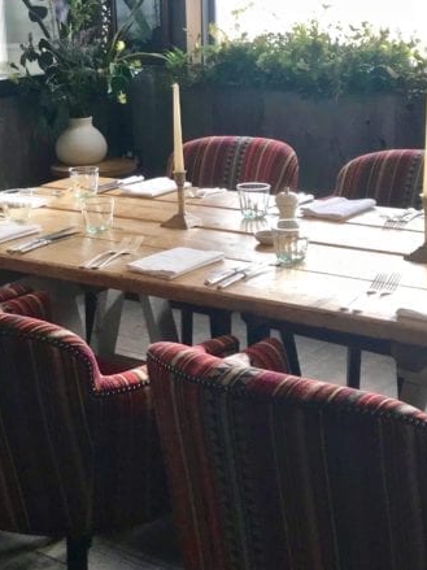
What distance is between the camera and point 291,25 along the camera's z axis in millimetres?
5169

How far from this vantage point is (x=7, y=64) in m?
5.54

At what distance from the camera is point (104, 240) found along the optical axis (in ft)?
10.1

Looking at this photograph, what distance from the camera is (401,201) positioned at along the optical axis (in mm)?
3692

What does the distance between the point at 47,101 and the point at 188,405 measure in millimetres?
3855

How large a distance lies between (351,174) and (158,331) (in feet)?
3.15

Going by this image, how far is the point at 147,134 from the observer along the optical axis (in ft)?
18.8

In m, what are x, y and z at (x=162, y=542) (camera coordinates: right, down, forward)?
(-0.14, 0.67, 2.95)

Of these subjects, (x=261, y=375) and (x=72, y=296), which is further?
(x=72, y=296)

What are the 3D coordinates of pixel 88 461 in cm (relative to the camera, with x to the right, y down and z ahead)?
(-24, 34, 211)

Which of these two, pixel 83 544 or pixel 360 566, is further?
pixel 83 544

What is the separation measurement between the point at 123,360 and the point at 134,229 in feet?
1.59

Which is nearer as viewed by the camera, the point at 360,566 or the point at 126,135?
the point at 360,566

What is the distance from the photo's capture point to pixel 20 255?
291cm

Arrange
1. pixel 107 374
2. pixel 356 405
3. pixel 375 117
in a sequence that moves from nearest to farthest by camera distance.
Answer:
pixel 356 405 → pixel 107 374 → pixel 375 117

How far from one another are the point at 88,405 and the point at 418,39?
3.22 m

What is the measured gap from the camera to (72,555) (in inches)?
86.2

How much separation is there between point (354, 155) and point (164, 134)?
3.75 ft

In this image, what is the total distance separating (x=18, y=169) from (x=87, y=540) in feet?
12.2

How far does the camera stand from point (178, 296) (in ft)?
8.61

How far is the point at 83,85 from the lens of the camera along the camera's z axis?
5.31 meters

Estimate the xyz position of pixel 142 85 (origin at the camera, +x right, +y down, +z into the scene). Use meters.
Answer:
(-0.38, -1.06, 5.66)

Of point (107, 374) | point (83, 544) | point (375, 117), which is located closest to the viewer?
point (83, 544)
